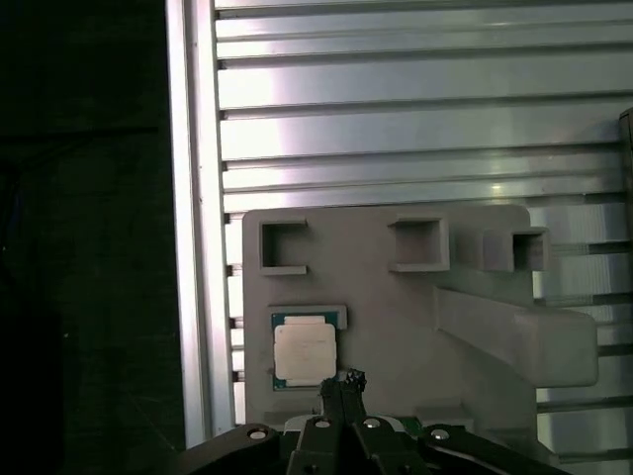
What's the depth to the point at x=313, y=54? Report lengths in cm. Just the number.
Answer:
30.4
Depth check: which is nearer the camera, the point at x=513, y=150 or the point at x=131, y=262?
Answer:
point at x=513, y=150
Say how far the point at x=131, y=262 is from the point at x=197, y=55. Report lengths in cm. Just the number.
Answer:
94.2
